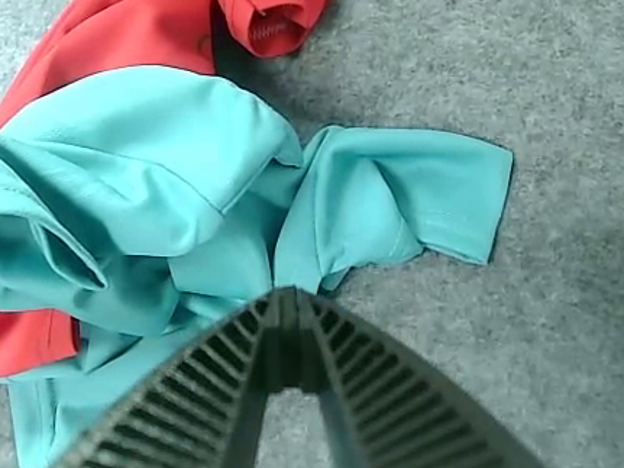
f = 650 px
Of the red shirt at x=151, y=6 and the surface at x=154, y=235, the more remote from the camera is the red shirt at x=151, y=6.
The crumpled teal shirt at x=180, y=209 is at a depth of 24.1 cm.
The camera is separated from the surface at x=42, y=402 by 31.6 cm.
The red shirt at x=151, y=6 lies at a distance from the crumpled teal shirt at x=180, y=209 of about 10.3 cm.
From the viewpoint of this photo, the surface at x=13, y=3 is 40.3 cm away.
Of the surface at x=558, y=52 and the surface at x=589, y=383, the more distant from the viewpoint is the surface at x=558, y=52.
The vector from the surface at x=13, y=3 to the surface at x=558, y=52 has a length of 32.2 cm.
